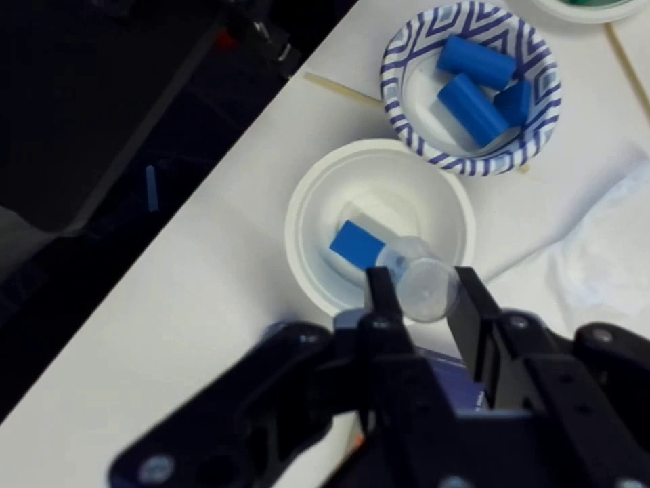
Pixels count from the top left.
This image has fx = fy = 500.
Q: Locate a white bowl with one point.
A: x=315, y=217
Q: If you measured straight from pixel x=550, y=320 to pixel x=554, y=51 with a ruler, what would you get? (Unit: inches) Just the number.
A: 9.5
